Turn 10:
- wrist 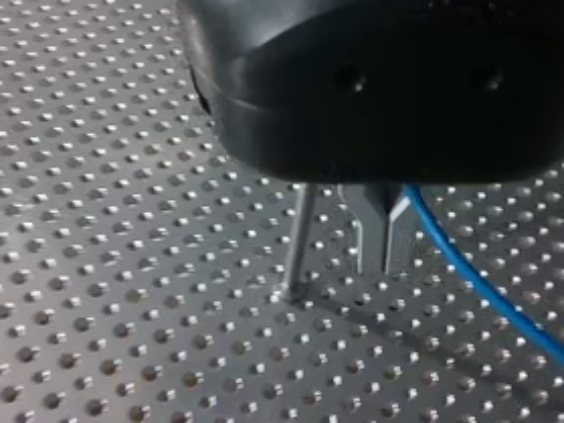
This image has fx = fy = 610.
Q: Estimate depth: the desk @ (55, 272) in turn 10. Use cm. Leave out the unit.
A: 34.0
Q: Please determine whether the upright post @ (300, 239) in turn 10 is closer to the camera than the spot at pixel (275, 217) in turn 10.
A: yep
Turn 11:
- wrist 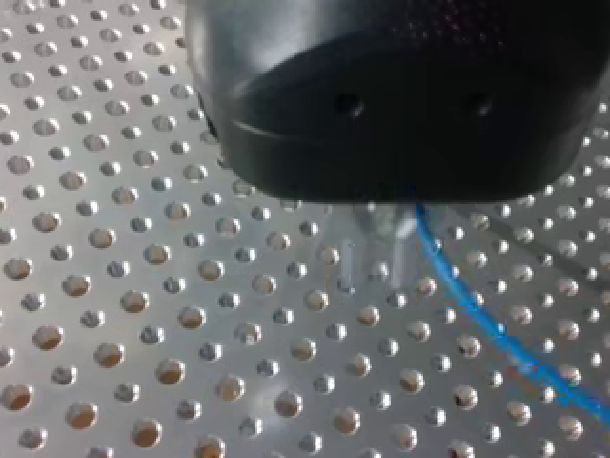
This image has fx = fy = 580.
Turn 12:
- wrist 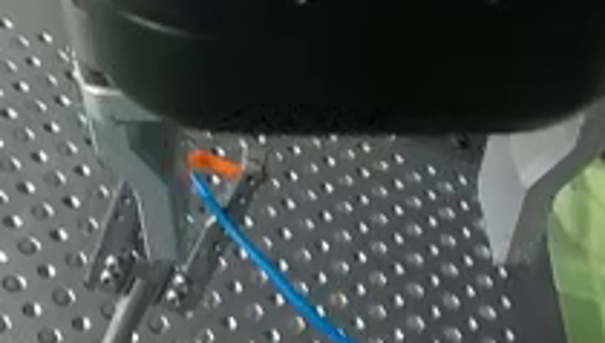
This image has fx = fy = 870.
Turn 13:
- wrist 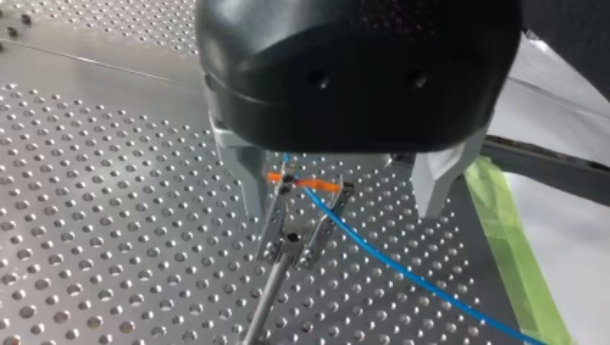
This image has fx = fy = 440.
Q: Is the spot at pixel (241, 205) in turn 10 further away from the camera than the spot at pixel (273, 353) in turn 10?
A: yep
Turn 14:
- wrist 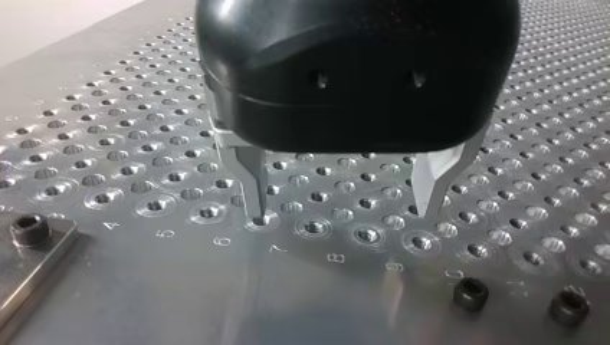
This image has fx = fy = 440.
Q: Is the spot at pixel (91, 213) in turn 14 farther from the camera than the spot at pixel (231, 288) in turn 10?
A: nope
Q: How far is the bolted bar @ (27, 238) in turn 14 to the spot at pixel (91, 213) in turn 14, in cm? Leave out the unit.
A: 2.5
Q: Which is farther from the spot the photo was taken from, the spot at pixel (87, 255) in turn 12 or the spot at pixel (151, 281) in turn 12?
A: spot at pixel (87, 255) in turn 12
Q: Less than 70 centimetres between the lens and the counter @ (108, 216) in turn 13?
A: yep
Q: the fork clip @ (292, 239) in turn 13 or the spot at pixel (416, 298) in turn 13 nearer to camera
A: fork clip @ (292, 239) in turn 13
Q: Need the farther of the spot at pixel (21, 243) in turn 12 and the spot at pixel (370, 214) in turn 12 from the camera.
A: spot at pixel (370, 214) in turn 12
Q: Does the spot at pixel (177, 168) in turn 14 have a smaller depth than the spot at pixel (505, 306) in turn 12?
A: yep
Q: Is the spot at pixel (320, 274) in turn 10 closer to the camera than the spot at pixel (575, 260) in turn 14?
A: nope
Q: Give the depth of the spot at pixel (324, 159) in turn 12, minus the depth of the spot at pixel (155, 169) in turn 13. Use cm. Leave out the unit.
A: 8.4
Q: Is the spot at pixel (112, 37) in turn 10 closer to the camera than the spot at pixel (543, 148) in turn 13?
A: yep
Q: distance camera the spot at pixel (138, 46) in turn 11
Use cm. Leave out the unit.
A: 27.1
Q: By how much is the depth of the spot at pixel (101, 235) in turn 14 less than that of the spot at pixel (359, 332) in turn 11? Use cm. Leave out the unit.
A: 6.1
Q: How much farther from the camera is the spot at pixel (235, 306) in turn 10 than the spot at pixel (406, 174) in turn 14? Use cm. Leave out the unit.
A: 13.5
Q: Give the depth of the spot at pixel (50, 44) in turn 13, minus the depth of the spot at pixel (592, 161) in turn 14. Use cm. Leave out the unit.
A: 23.7
